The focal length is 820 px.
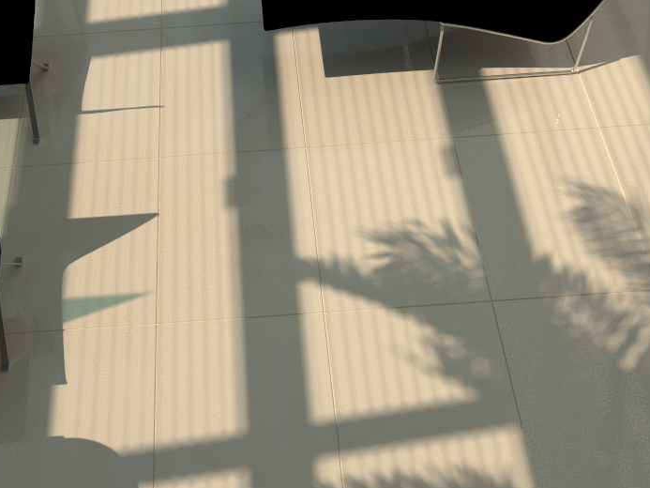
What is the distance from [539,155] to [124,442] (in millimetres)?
2739

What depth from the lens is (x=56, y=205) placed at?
14.6 ft

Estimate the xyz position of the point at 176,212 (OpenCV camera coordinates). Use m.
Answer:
(-0.79, -0.16, 4.42)

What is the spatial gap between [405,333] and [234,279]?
2.95 feet

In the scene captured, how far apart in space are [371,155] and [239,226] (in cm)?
88

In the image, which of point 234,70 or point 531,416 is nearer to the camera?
point 531,416

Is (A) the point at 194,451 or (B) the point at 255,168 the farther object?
(B) the point at 255,168

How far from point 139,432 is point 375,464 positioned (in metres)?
1.07

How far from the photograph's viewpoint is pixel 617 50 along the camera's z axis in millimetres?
5298

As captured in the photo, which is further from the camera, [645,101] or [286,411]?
[645,101]

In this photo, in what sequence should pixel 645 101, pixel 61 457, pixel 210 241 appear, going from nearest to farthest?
pixel 61 457 → pixel 210 241 → pixel 645 101

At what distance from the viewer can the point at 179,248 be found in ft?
14.0

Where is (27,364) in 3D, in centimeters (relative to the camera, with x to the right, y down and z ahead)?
(-141, 56, 378)

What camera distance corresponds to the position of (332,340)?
3905 mm

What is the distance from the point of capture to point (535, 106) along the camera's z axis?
4.97 m

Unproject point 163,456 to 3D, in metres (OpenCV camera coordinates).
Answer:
(-0.71, 0.93, 3.48)

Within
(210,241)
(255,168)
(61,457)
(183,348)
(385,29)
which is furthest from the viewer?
(385,29)

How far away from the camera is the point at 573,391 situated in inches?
147

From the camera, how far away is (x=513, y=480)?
3451 millimetres

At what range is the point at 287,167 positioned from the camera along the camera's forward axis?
464cm

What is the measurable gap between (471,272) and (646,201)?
1.07m

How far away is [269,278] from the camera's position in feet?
13.6

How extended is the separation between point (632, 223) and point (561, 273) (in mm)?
524
